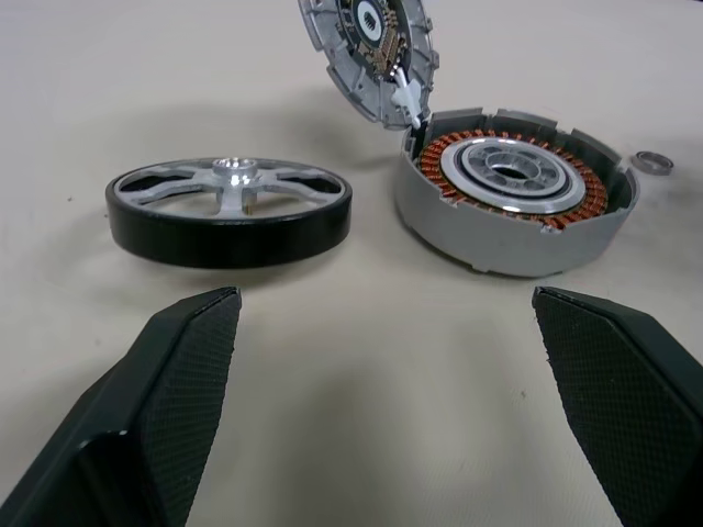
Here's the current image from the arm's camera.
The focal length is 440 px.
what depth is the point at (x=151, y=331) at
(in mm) Along the camera's viewing axis, the point at (x=151, y=331) is 73 mm out.
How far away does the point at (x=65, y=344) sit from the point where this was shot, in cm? The point at (x=65, y=344) is at a depth of 13 cm.
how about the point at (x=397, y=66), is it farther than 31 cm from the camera nope
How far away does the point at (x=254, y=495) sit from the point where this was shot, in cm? In camera coordinates, the point at (x=254, y=495) has a depth of 10 cm.
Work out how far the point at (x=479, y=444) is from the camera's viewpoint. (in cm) Along the camera's viewing axis, the point at (x=479, y=444) is 11 cm out.
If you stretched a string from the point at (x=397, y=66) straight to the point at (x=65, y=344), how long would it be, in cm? In the real scene, the point at (x=397, y=66) and the point at (x=65, y=344) are separated by 17 cm, point to point.
